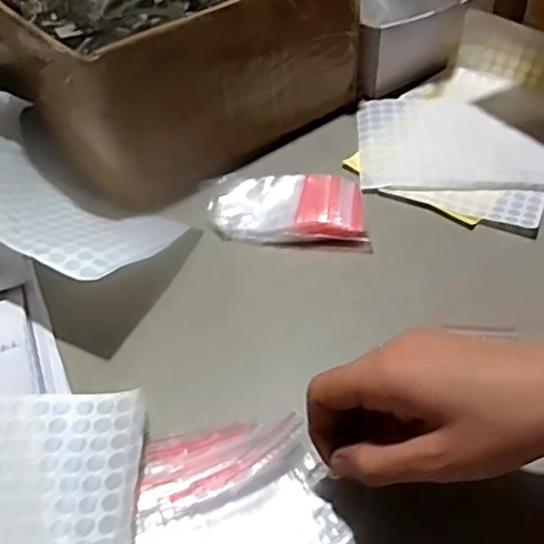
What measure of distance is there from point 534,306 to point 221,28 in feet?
0.968

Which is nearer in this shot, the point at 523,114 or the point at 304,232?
the point at 304,232

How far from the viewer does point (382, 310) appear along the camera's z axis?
1.446 ft

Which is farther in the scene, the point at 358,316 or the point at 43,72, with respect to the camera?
the point at 43,72

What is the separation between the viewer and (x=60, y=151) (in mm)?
557

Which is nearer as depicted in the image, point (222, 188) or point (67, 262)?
point (67, 262)

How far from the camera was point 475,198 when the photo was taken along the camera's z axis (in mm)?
504

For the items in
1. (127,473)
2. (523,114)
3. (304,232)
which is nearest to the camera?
(127,473)

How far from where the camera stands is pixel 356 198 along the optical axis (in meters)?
0.491

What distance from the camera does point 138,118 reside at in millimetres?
470

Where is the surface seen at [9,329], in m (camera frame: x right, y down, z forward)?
(-0.166, 0.037, 0.420)

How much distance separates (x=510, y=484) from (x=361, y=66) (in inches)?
15.29

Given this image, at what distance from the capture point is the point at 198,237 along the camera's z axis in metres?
0.487

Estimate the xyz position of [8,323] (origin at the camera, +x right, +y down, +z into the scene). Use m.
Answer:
(-0.168, 0.033, 0.422)

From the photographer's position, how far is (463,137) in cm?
53.8

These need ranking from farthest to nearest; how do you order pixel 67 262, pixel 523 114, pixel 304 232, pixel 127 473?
pixel 523 114, pixel 304 232, pixel 67 262, pixel 127 473

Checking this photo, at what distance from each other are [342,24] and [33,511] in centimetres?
42.8

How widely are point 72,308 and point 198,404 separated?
0.383 feet

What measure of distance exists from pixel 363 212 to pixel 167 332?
6.75 inches

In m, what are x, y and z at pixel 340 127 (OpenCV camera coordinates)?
(0.060, -0.126, 0.573)

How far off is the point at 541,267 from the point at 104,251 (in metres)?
0.304

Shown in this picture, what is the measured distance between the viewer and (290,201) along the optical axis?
48.4 cm

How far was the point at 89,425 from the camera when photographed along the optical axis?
373 mm
